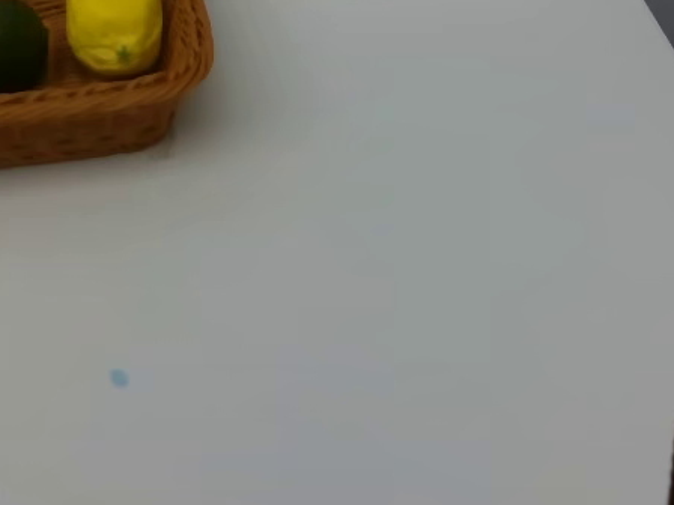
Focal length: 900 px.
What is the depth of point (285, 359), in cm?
45.3
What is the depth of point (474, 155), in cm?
55.1
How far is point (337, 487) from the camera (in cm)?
40.6
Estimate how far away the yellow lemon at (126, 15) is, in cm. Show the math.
True span ≈ 5.5 cm
Opposite edges: (68, 15), (161, 15)
Apparent span = 161 - 68 = 93 px
Distance = focal length * true span / apparent span = 900 * 5.5 / 93 = 53.2 cm
